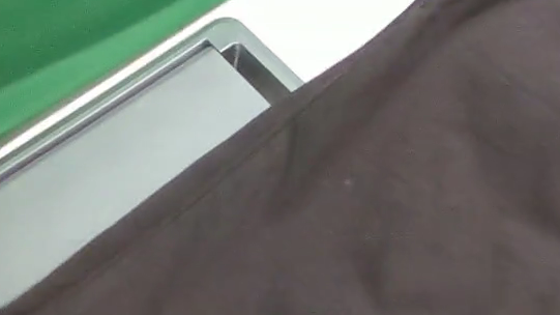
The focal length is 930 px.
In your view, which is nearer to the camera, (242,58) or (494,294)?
(494,294)

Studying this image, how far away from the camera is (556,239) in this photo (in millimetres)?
431

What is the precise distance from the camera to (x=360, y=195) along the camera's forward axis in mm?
454

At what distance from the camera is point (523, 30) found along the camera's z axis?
49.2cm

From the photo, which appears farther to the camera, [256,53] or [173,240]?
[256,53]

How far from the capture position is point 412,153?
0.463m

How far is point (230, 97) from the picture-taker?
1.640ft

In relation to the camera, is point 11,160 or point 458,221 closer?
point 458,221

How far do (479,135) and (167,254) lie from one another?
16.5cm

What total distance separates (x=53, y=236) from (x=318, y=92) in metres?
0.152

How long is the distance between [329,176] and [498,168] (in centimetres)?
8.3

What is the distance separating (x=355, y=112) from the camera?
0.481 meters

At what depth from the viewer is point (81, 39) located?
49.9 centimetres

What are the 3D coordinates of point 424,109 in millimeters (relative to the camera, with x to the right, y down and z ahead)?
(74, -25, 476)

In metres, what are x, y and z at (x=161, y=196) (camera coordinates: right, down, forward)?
(-0.058, 0.019, 0.468)

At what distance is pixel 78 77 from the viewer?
51.2 centimetres

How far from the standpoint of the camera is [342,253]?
0.441 m

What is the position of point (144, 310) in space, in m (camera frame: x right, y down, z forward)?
(-0.063, 0.071, 0.440)

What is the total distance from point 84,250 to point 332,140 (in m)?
0.133

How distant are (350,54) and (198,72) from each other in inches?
3.29

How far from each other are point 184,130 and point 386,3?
0.134m
